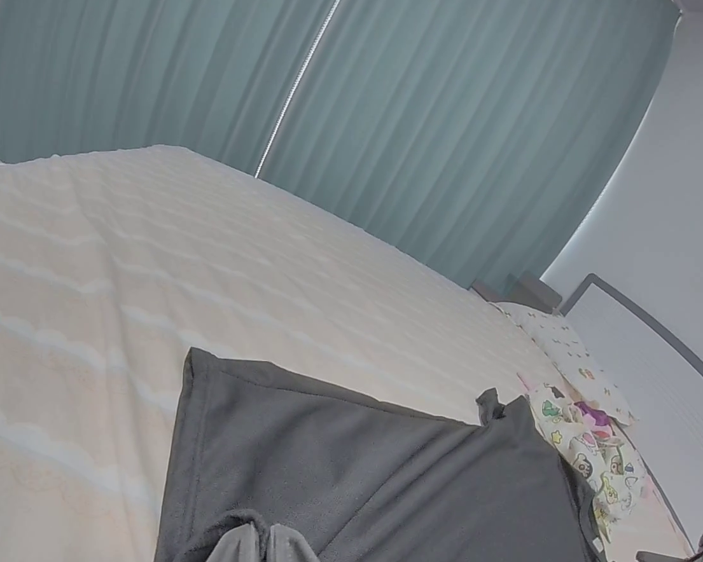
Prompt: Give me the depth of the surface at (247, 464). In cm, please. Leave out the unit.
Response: 17.0

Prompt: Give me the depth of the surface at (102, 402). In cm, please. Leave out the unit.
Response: 14.9

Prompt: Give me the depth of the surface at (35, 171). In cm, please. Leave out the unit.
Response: 37.6

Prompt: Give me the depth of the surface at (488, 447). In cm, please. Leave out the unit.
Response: 36.1

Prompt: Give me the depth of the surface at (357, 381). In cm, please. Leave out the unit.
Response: 33.8

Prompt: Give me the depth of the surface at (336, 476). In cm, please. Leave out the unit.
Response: 20.0

